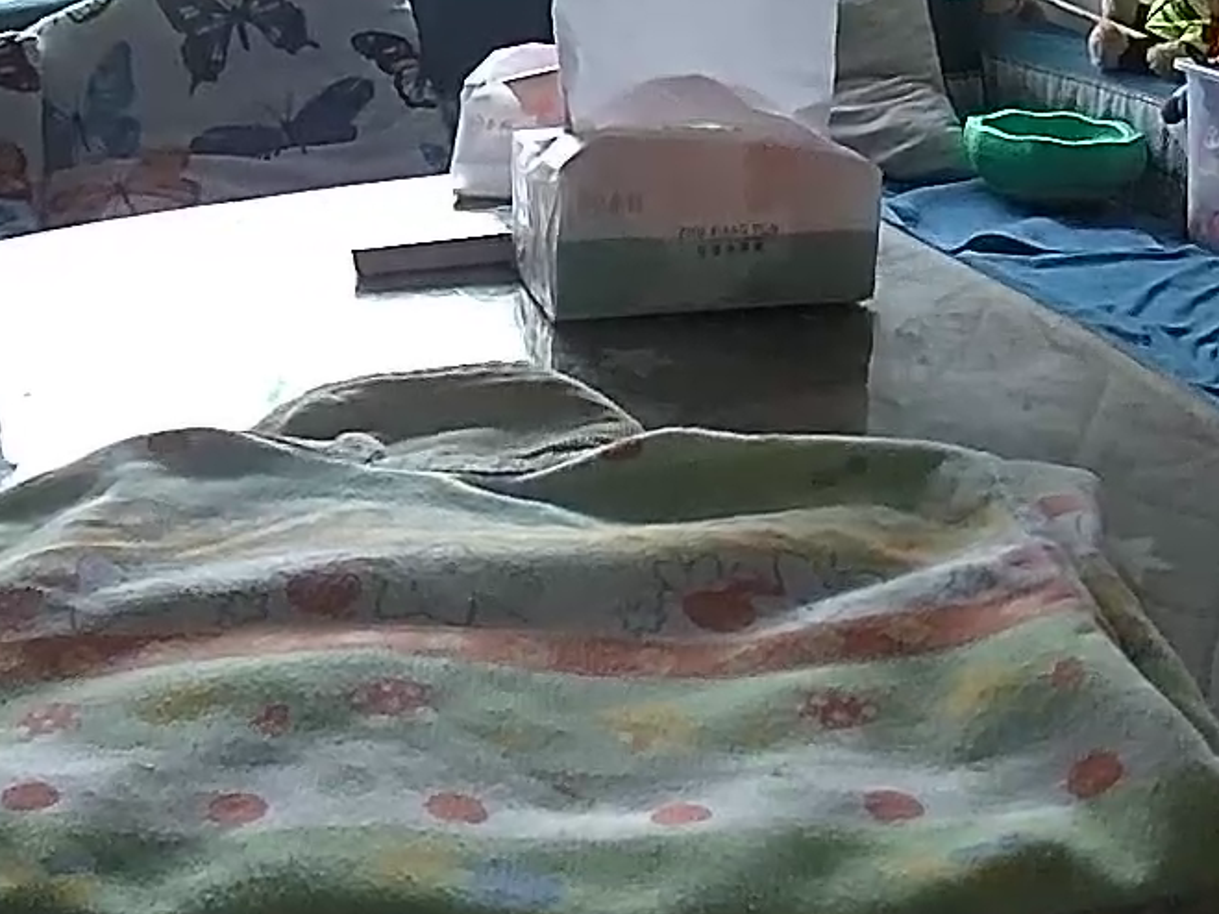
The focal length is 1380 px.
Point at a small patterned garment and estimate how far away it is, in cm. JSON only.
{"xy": [561, 694], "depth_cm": 24.7}
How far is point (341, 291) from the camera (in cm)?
52.5
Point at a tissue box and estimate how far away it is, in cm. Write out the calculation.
Position in the image: (622, 219)
Edges: (695, 132), (695, 309)
Size in the image = 309 - 132 = 177 px
True size ≈ 6.4 cm
Distance = focal length × true size / size in the image = 1380 × 6.4 / 177 = 49.9 cm
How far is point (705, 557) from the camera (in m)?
0.28
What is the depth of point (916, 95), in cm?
202.4
